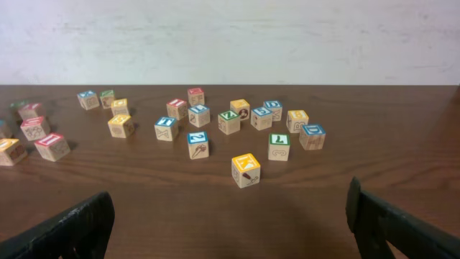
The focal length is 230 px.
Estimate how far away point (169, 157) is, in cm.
37.1
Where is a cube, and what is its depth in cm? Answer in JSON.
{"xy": [245, 164], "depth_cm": 31.1}
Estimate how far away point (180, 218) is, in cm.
27.7
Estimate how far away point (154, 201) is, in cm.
29.8
